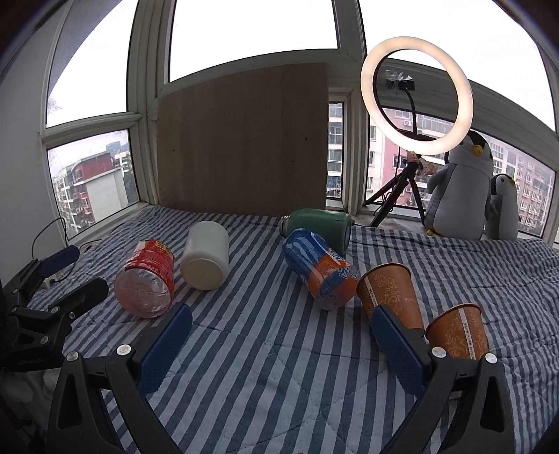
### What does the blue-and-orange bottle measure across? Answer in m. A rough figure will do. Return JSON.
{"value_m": 0.05}

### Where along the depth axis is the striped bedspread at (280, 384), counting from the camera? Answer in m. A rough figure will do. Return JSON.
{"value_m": 0.18}

